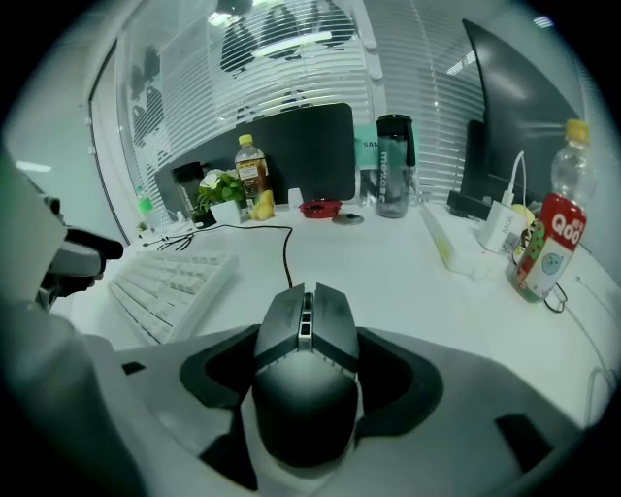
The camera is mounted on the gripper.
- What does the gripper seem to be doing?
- Gripping or reaching for a computer mouse
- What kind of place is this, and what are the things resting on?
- It looks like an office, with the things resting on a white desk.
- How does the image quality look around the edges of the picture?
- The corners are dark and the view is bent by a wide fisheye lens.
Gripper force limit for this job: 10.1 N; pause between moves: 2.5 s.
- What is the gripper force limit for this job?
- The gripper force limit is 10.1 N.
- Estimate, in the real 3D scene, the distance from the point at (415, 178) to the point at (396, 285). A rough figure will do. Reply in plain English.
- The point at (415, 178) and the point at (396, 285) are 0.31 m apart.
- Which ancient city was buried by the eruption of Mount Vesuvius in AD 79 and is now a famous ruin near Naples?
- Pompeii
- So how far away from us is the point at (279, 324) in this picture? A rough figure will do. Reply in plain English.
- The depth of the point at (279, 324) is 0.09 m.
